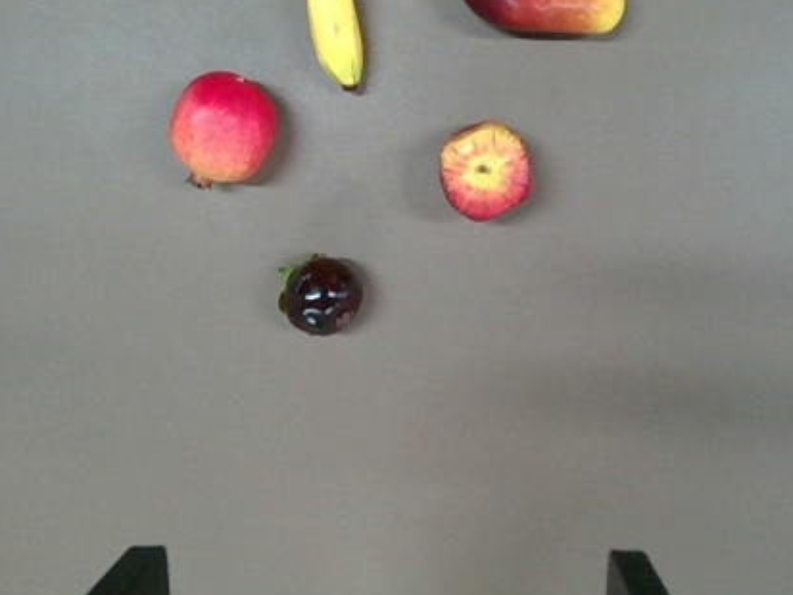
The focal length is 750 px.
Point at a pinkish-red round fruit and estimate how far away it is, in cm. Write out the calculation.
Location: (225, 121)
Opposite edges: (223, 71), (223, 183)
Size in pixels = 183 − 71 = 112 px
Real size ≈ 7.8 cm
Distance = focal length × real size ÷ size in pixels = 750 × 7.8 ÷ 112 = 52.2 cm
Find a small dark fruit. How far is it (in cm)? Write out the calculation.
Location: (323, 294)
Opposite edges: (281, 294), (361, 294)
Size in pixels = 361 − 281 = 80 px
Real size ≈ 6.1 cm
Distance = focal length × real size ÷ size in pixels = 750 × 6.1 ÷ 80 = 57.2 cm
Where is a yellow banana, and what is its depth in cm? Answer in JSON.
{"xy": [336, 16], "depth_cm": 52.8}
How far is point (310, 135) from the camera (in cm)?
57.9
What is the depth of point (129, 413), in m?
0.63
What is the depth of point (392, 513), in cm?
64.0
